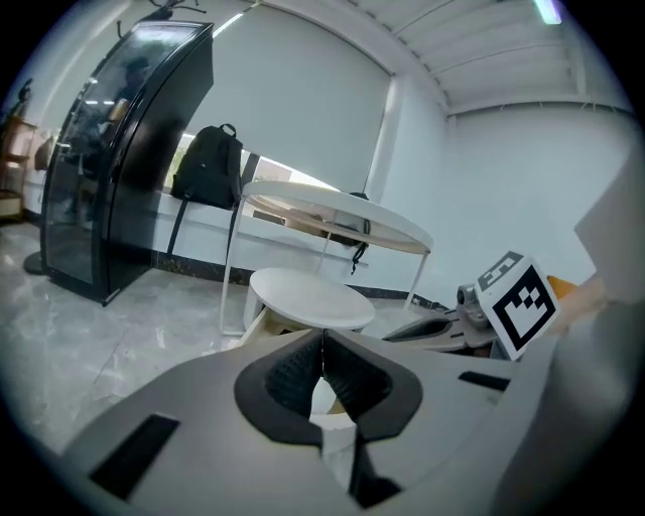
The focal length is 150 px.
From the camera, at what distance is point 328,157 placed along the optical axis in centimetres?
109.5

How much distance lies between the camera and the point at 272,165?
0.979 m

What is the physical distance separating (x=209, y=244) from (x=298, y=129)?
1.005 m

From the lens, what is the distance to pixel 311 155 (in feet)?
3.404

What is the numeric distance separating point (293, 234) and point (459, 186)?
2080 mm

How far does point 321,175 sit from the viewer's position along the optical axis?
1110 millimetres

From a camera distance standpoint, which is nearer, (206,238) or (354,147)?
(206,238)

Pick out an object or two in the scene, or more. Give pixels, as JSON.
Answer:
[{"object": "bigger white table", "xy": [343, 218]}]

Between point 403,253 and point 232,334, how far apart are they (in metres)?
1.511

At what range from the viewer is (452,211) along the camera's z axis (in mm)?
1500

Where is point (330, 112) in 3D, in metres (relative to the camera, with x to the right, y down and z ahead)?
(0.064, -1.193, 1.002)

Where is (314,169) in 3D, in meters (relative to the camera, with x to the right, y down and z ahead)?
(-0.056, -0.648, 1.075)

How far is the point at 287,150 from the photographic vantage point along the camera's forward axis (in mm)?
954

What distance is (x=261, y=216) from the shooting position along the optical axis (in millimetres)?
1047

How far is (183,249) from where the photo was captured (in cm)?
64.7

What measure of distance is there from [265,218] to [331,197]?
0.970 m

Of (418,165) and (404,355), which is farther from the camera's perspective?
(418,165)

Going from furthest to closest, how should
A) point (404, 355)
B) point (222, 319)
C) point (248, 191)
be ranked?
point (222, 319) → point (248, 191) → point (404, 355)
